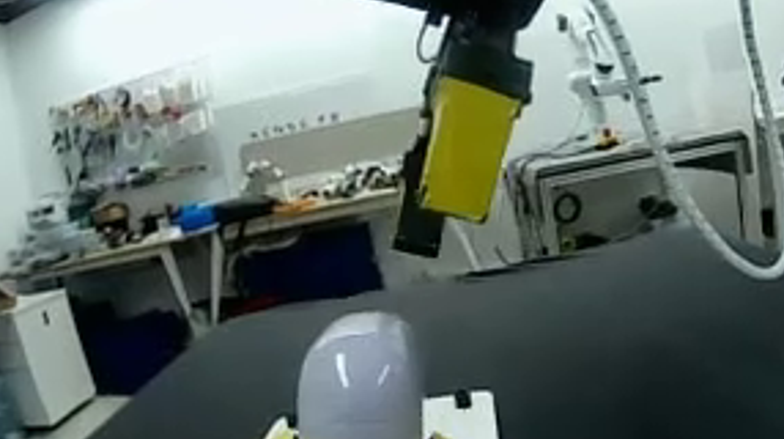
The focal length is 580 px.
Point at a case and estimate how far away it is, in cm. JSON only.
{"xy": [360, 423], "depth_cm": 9.2}
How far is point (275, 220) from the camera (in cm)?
275.4
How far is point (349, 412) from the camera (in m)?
0.093
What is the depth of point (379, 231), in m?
3.100
